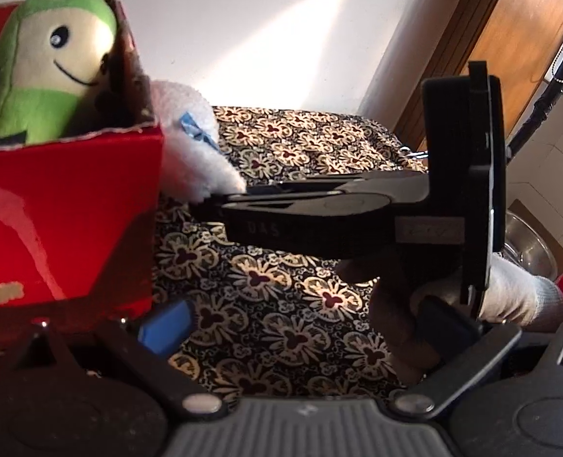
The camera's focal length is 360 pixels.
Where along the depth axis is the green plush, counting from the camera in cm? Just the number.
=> 13.2
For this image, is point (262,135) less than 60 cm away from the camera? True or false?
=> true
